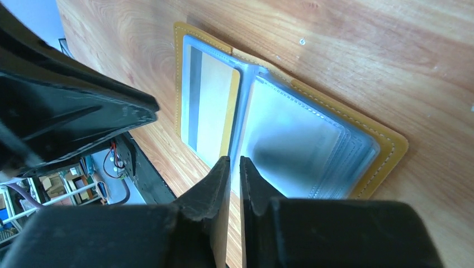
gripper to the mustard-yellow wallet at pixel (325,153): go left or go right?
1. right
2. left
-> 1.
